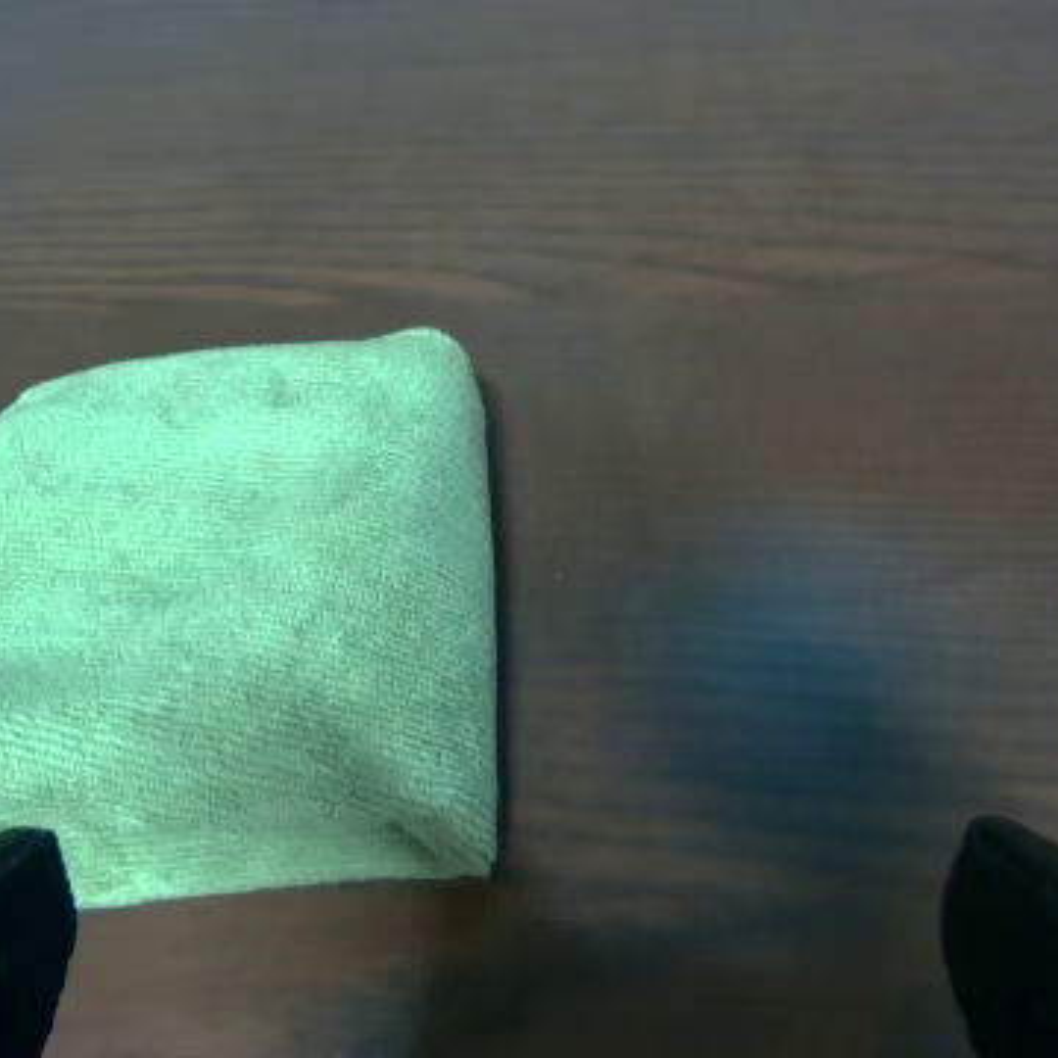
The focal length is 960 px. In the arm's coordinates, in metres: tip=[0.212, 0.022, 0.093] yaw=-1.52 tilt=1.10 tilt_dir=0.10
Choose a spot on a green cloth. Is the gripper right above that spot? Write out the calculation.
Green cloth: pixel (151, 621)
Where the gripper would land: (533, 1037)
Gap right in the image ≈ -0.074 m
Gap up in the image ≈ 0.070 m
Image right, in the arm's axes = (cos(yaw), sin(yaw)) = (cos(-1.52), sin(-1.52)) = (0.051, -0.999)
Image up, in the arm's axes = (-sin(yaw), cos(yaw)) = (0.999, 0.051)
Move = gap right × image right + gap up × image up = -0.074 × (0.051, -0.999) + 0.070 × (0.999, 0.051) = (0.066, 0.077) m
New position = tip + move = (0.212, 0.022) + (0.066, 0.077) = (0.278, 0.099) m
Length of the move = √(0.066² + 0.077²) = 0.101 m
Lined up (within 0.02 m)? 0.101 ≥ 0.02, so no
